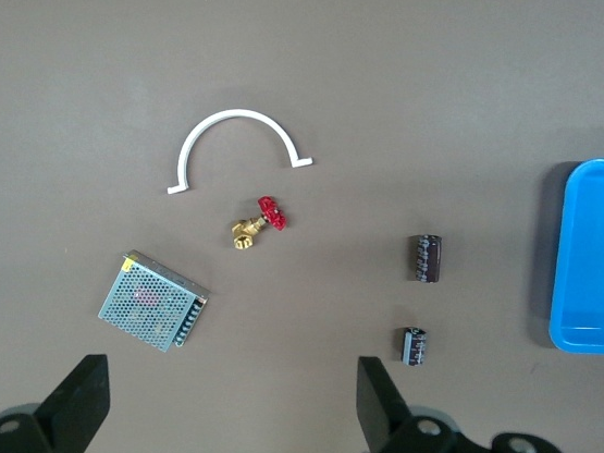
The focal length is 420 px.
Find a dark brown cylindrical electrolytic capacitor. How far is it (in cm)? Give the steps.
Position in the image: (428, 243)
Edge pixels: (427, 282), (429, 236)
Size in pixels = sqrt((429 - 427)^2 + (282 - 236)^2) = 46 px
True size: about 6.4 cm
Depth = focal length * true size / size in pixels = 420 * 6.4 / 46 = 58.4 cm
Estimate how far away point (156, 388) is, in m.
0.647
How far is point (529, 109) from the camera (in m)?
0.557
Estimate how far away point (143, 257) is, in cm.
60.7
